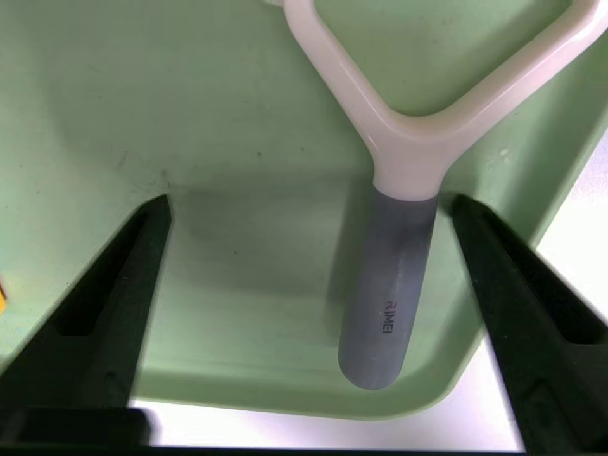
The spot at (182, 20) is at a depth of 3.8 in.
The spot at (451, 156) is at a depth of 4.1 in.
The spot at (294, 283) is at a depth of 5.9 in.
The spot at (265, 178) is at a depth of 4.9 in.
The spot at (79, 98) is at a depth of 4.3 in.
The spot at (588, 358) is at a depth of 2.9 in.
